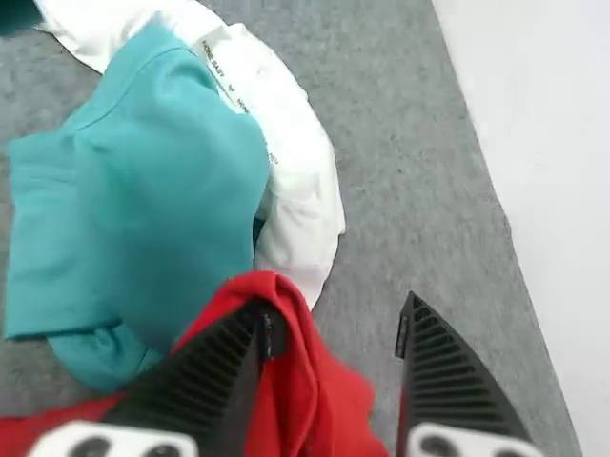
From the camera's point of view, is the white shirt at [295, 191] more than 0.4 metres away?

no

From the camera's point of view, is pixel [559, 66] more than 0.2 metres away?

yes

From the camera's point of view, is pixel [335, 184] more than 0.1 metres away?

yes

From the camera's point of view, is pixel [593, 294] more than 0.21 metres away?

yes

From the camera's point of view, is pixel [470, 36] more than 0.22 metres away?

yes

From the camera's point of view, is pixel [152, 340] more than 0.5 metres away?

no

